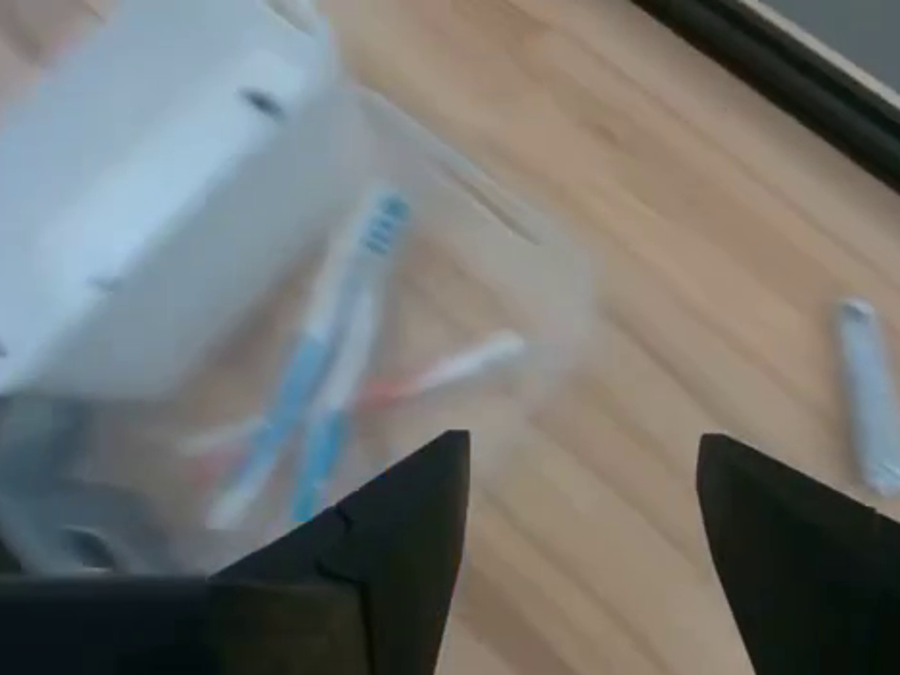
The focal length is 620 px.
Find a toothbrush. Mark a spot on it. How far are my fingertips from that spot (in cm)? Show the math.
Where the fingertips would meet: at (597, 456), depth ≈ 10.9 cm
Toothbrush: at (365, 240), depth ≈ 31.2 cm
Ahead = object depth − fingertip depth = 31.2 − 10.9 = 20.3 cm
Right of the fingertips ≈ -9.7 cm
Down from the fingertips ≈ -7.4 cm
Straight-line distance = √(ahead² + right² + down²) = √(20.3² + (-9.7)² + (-7.4)²) = 23.7 cm
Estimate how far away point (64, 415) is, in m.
0.278
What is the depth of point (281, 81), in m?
0.251
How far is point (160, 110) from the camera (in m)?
0.328
